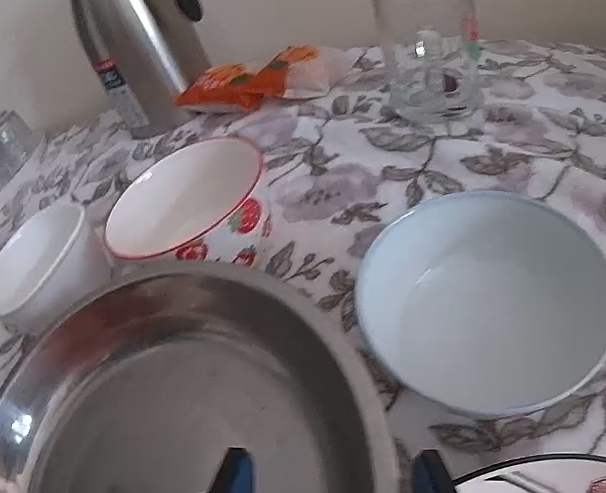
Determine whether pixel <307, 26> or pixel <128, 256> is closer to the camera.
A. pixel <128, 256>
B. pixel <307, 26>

A. pixel <128, 256>

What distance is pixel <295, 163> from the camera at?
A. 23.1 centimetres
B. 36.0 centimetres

B. 36.0 centimetres

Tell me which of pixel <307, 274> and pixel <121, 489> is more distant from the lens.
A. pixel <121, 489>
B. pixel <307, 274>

B. pixel <307, 274>

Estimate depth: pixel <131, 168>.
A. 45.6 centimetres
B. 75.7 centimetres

A. 45.6 centimetres

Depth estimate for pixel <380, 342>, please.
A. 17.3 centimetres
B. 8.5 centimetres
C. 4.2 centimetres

A. 17.3 centimetres

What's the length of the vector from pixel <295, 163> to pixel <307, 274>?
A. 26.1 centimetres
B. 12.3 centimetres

B. 12.3 centimetres

